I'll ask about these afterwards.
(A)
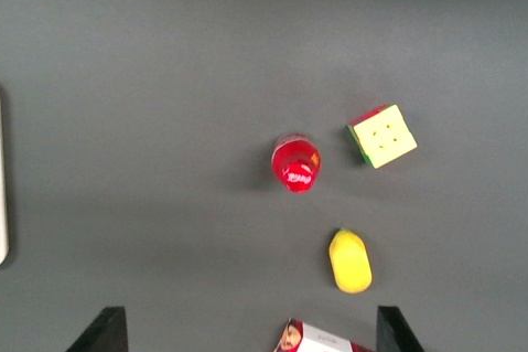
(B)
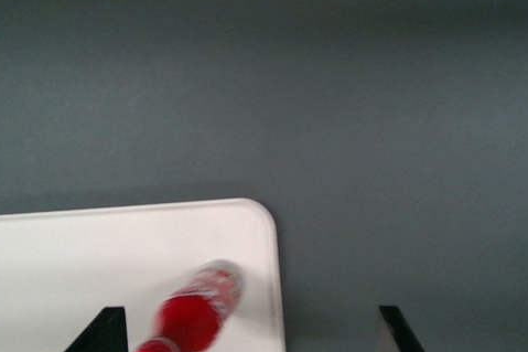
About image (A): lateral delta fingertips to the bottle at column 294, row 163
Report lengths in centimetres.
right 3.0
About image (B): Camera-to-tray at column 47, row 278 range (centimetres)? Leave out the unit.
43.5
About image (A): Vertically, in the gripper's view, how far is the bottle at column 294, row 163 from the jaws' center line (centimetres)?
up 2.1
